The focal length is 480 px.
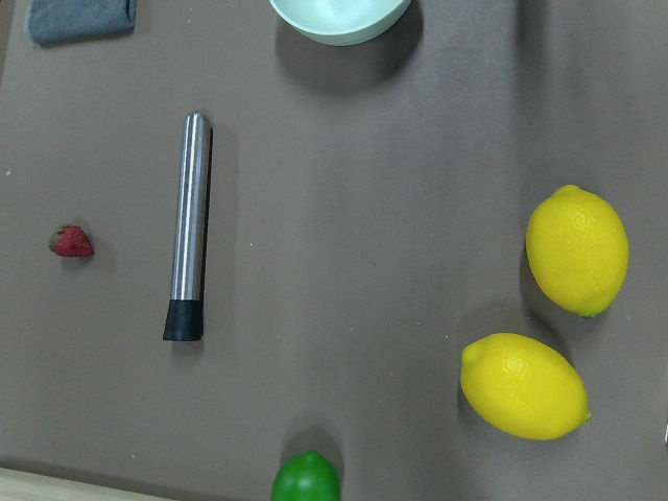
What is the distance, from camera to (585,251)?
1.032 feet

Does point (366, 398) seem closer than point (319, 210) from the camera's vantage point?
Yes

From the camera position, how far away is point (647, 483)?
0.344 metres

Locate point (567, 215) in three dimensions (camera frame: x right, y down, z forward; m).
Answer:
(0.156, -0.022, 0.324)

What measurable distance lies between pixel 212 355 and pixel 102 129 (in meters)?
0.252

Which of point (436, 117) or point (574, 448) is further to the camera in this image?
point (436, 117)

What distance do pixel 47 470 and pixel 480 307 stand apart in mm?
424

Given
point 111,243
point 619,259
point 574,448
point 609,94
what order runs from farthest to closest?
point 111,243
point 609,94
point 574,448
point 619,259

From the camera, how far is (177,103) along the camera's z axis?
466mm

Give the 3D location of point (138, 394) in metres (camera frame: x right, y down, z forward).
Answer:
(-0.180, 0.132, 0.440)

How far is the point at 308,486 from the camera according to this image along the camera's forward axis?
35.7cm

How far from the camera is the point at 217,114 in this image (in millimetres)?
455

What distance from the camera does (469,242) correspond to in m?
0.391

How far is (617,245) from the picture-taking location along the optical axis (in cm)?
31.4

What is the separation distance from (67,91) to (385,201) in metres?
0.353

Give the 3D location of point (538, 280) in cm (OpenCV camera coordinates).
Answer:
(14.4, 2.2, 34.4)

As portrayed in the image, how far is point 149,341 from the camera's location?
0.443 meters

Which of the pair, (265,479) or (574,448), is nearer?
(574,448)

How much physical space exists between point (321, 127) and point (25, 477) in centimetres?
42.1

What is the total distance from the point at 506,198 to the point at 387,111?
126 millimetres

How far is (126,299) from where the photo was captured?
0.454 metres

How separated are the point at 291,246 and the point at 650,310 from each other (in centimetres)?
28.4

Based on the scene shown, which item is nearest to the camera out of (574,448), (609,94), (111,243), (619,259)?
(619,259)
